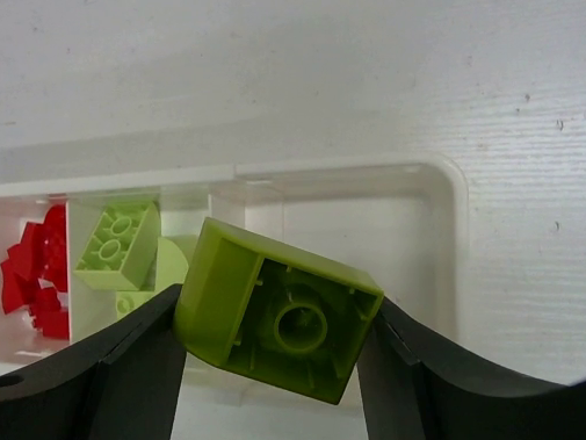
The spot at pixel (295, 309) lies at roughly 4.7 in from the camera.
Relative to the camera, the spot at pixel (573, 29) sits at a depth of 8.0 in.
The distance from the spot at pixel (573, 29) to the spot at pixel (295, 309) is 7.2 in.
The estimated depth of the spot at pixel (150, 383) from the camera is 4.1 in.
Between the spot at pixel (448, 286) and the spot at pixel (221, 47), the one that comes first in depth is the spot at pixel (448, 286).
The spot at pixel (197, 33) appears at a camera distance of 10.3 in.
